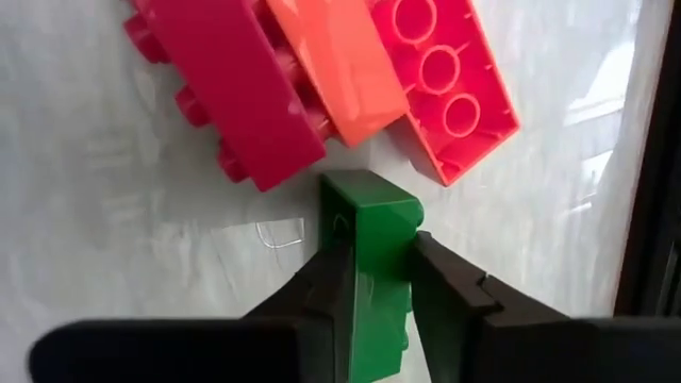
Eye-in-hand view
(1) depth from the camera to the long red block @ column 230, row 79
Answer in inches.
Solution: 2.9 inches
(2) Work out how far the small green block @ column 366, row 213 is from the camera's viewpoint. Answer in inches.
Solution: 3.7 inches
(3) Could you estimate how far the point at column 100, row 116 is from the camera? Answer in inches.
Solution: 3.8 inches
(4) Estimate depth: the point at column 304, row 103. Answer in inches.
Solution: 3.2 inches
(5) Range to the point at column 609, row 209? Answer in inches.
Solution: 6.9 inches
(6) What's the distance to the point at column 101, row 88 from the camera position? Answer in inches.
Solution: 3.7 inches
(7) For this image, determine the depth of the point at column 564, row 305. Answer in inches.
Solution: 7.5 inches
